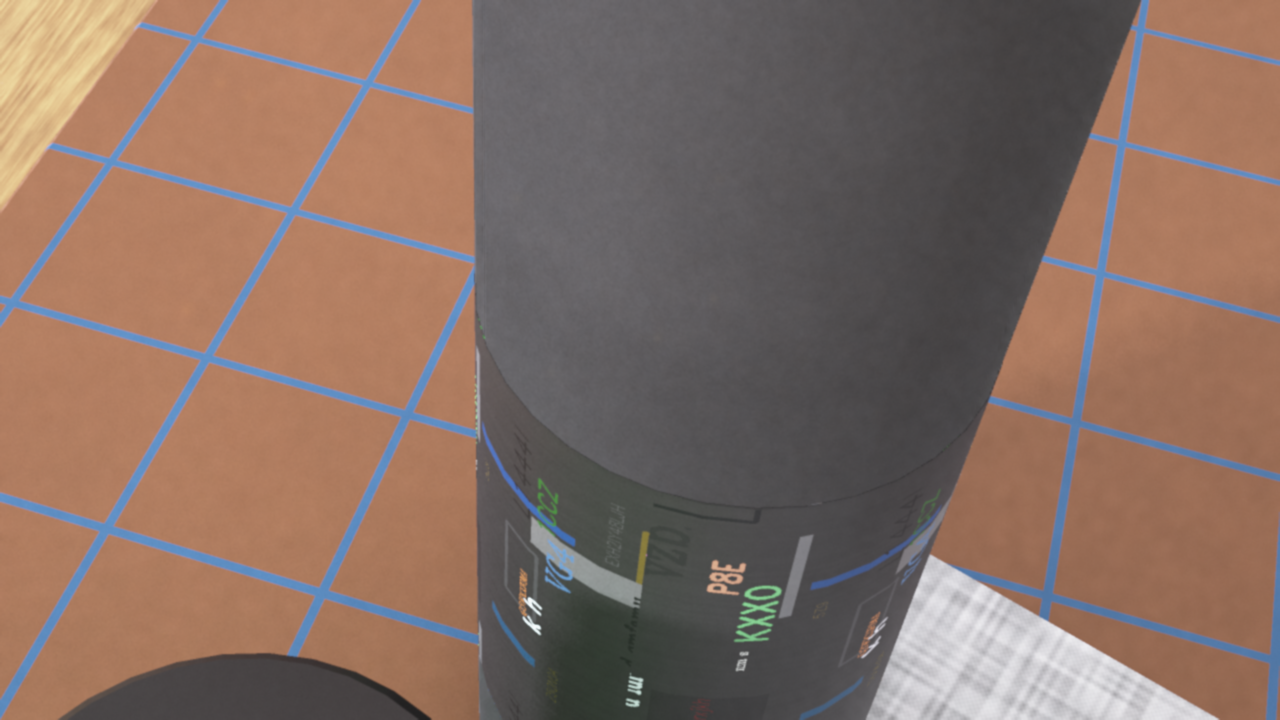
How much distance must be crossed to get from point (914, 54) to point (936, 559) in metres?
0.262

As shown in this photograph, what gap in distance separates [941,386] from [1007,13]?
0.067m

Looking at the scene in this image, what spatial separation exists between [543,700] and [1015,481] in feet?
0.572

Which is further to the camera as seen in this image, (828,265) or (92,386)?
(92,386)

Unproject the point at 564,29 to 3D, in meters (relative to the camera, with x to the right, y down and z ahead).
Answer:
(-0.009, -0.039, 0.200)

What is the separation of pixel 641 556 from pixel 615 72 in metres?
0.097

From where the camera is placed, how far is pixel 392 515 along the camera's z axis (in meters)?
0.432

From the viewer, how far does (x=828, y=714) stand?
325mm

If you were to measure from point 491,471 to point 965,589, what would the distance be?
7.00 inches

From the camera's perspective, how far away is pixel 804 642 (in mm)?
292

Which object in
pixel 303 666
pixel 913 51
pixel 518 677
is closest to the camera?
pixel 913 51

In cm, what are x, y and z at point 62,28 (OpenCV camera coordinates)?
(-58.0, -33.3, 171.6)

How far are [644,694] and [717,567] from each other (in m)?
0.047

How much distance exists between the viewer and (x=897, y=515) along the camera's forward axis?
0.887 feet

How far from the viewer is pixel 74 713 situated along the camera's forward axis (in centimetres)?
24.4

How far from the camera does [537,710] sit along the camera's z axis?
0.334 meters

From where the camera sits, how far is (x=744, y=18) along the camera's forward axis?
190 millimetres

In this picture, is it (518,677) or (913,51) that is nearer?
(913,51)

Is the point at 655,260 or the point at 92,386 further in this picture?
the point at 92,386

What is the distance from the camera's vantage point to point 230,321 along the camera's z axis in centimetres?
46.7

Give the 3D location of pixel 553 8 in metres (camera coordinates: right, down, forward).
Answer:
(-0.010, -0.041, 0.201)

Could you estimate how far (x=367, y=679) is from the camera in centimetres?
25.2

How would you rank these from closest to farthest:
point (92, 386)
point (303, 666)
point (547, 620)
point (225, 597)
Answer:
point (303, 666) → point (547, 620) → point (225, 597) → point (92, 386)
